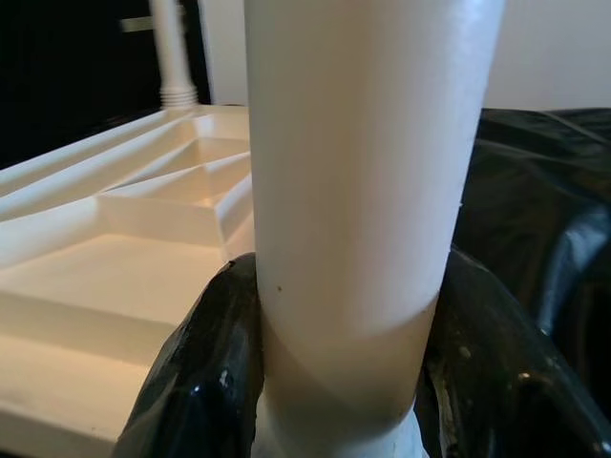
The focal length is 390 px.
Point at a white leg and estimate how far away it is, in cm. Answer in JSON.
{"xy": [179, 94], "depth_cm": 55.2}
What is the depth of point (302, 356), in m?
0.067
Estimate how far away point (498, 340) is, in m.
0.057
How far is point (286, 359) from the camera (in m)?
0.070
